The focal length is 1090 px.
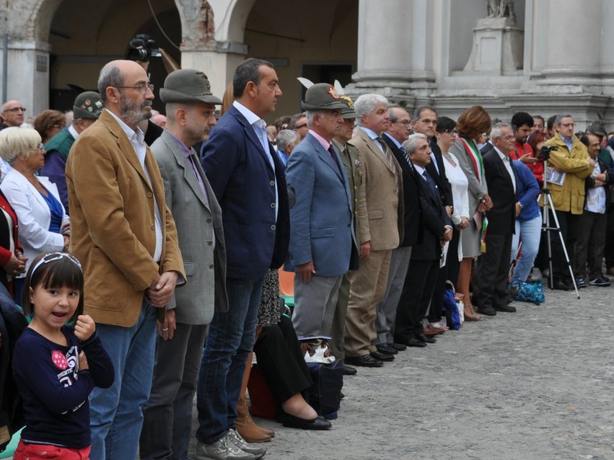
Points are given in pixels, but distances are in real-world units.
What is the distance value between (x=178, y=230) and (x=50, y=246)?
146cm

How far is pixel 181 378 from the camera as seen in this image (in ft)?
17.2

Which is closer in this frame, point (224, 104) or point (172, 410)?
point (172, 410)

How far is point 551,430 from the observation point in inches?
254

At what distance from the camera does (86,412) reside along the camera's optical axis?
4.08 meters

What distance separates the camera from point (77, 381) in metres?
4.03

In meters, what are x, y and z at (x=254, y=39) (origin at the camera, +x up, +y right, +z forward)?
(4.26, -1.18, 24.26)

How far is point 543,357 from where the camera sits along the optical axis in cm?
858

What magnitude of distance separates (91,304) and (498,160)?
6756 mm

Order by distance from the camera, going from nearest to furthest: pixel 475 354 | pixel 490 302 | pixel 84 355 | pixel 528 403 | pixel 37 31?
pixel 84 355
pixel 528 403
pixel 475 354
pixel 490 302
pixel 37 31

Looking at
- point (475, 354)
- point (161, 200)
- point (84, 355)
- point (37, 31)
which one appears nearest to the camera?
point (84, 355)

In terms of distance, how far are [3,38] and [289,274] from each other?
15.1 meters

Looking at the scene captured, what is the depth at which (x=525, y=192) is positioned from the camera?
1128cm

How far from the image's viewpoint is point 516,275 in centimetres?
1155

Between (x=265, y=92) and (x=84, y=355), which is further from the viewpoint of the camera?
(x=265, y=92)

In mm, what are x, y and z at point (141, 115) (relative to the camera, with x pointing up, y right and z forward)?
(496, -718, 4729)

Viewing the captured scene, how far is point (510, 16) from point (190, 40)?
6551 mm

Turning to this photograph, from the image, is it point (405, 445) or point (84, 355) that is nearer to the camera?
point (84, 355)

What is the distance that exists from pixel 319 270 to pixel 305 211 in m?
0.40

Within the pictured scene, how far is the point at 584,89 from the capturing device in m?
16.1

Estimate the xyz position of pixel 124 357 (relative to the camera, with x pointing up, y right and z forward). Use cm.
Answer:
(-54, -77, 466)

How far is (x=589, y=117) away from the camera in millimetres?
16097

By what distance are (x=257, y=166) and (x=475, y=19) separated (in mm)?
13588
